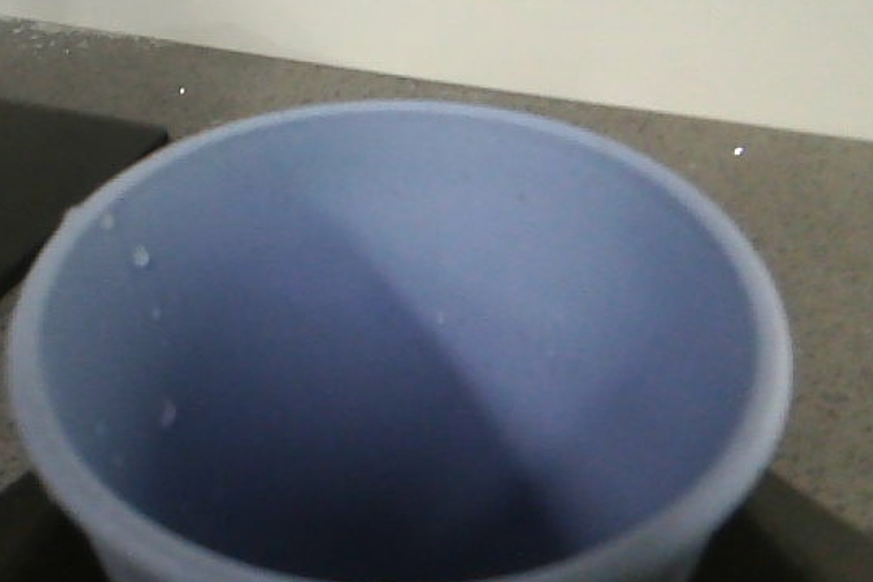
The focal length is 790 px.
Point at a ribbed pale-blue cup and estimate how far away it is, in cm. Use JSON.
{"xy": [397, 353], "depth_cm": 13.7}
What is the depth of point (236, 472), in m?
0.13
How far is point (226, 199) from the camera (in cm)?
11.6
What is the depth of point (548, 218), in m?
0.12
